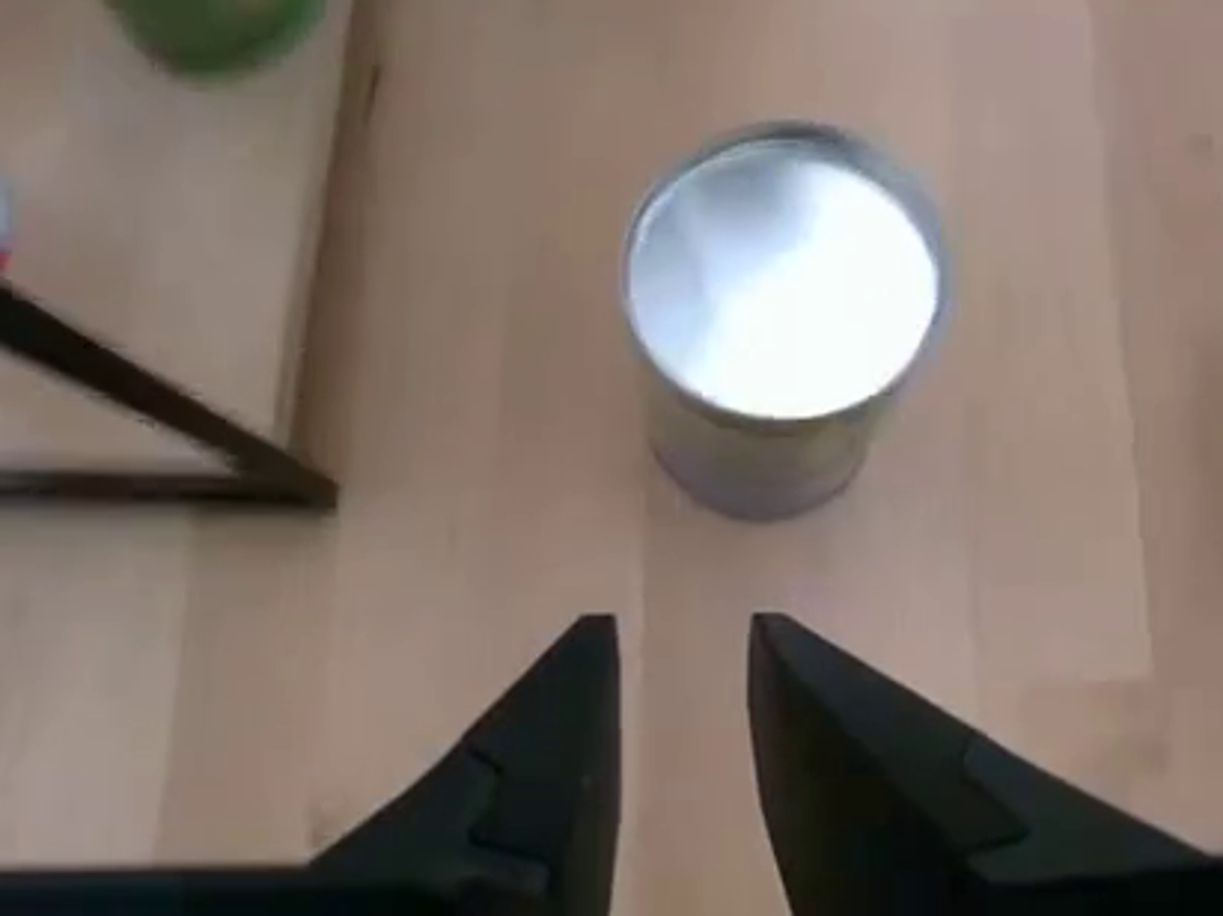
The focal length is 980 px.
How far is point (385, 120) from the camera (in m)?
0.33
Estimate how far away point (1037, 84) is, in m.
0.31
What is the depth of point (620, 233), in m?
0.31
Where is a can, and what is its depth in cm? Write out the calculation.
Pixel: (781, 263)
Opposite edges: (628, 232), (898, 390)
Size in pixels = sqrt((898 - 628)^2 + (390 - 232)^2) = 313 px
Real size ≈ 6.3 cm
Distance from the camera = focal length * real size / size in pixels = 980 * 6.3 / 313 = 19.7 cm
